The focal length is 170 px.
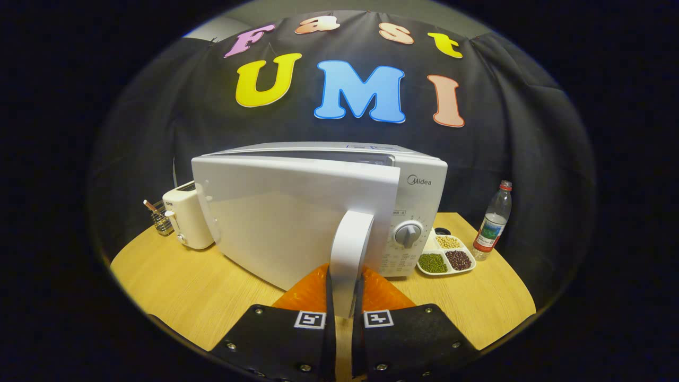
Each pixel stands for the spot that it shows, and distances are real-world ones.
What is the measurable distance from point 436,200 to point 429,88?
615 mm

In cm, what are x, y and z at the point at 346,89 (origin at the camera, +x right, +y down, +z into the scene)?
(0.6, -45.1, 51.4)

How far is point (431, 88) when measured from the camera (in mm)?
484

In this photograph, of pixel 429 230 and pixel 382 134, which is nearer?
pixel 429 230

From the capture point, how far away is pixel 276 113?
1.821ft

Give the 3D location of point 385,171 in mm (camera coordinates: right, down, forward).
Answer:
(27, -20, 110)

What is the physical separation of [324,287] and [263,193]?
0.330 feet

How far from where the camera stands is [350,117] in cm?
55.5

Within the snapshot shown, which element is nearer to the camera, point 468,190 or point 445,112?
point 445,112

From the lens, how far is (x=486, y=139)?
49.9cm

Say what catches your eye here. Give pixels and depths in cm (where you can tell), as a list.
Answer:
- clear water bottle [493, 223]
- white toaster [185, 223]
- white microwave [419, 191]: 18.9 cm
- wooden table [175, 286]
- small wire holder [159, 217]
- round grey knob [407, 234]: 21.2 cm

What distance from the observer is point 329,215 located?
126 millimetres

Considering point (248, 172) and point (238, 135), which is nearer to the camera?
point (248, 172)

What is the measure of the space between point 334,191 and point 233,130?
0.72 meters

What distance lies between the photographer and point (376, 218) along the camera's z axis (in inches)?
4.68

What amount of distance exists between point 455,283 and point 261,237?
13.81 inches

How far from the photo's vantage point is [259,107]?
543 mm

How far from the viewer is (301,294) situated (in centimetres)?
8.9
